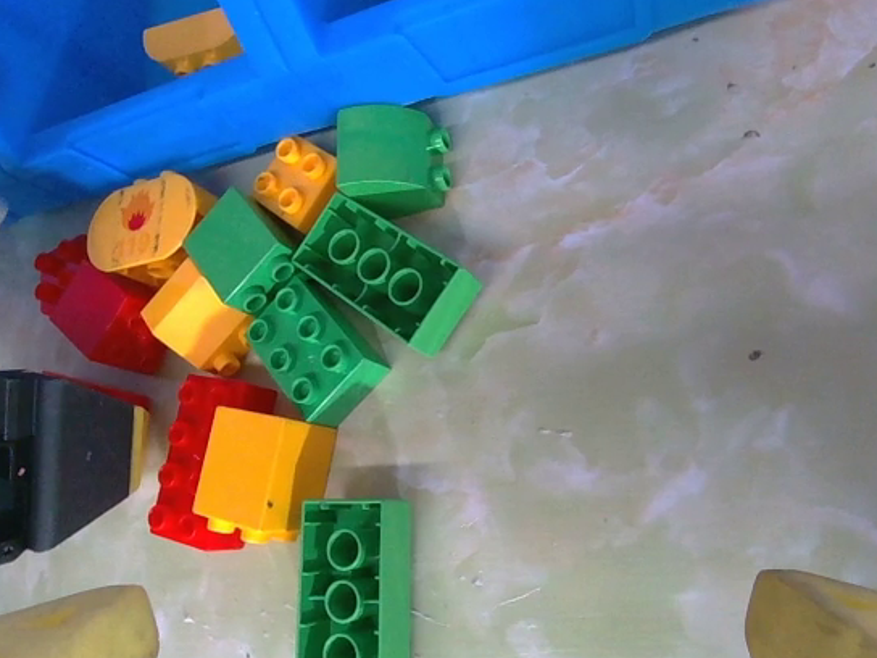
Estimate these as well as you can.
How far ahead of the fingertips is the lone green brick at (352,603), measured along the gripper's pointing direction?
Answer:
3.3 in
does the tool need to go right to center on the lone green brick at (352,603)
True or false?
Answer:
False
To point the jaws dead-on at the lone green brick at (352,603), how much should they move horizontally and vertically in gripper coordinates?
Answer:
1.2 in to the left, then 3.3 in down
